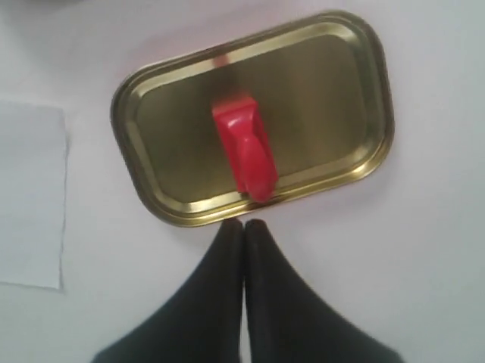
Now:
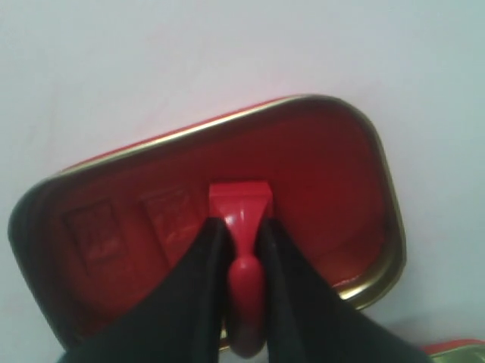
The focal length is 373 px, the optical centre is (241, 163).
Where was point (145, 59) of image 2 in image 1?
out of view
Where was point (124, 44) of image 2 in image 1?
out of view
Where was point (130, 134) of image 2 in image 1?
out of view
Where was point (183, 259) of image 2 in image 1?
on the gripper
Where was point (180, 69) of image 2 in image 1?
out of view
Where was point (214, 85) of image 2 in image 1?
out of view
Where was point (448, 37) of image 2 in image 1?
out of view
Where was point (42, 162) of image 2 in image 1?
out of view
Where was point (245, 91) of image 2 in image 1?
out of view
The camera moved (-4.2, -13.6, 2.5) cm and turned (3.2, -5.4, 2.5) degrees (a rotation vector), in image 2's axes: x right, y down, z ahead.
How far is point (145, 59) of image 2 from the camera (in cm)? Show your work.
Match in image 1: out of view, so can't triangulate
Depth by eye ≈ 13.7 cm
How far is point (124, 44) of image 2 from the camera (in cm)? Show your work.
Match in image 1: out of view, so can't triangulate
Depth by eye ≈ 13.6 cm
